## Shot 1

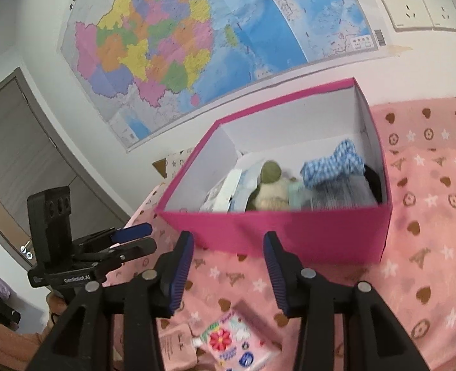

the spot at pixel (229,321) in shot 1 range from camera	17.6 centimeters
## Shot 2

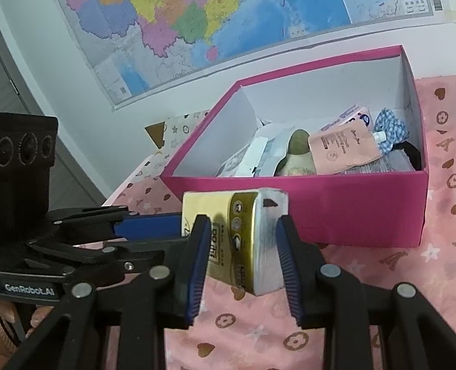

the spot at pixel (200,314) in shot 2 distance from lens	26.6 centimeters
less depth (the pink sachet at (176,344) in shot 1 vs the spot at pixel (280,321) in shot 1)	the spot at pixel (280,321) in shot 1
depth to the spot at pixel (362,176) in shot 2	16.7 centimeters
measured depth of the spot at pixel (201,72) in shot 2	52.0 centimeters
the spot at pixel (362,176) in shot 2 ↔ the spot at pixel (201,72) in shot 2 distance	45.2 centimeters
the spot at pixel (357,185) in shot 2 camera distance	17.5 centimeters
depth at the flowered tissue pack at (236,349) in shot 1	14.7 centimeters
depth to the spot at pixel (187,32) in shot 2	45.7 centimeters
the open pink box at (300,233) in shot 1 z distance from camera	16.2 centimeters
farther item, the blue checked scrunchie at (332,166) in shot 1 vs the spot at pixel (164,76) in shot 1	the spot at pixel (164,76) in shot 1
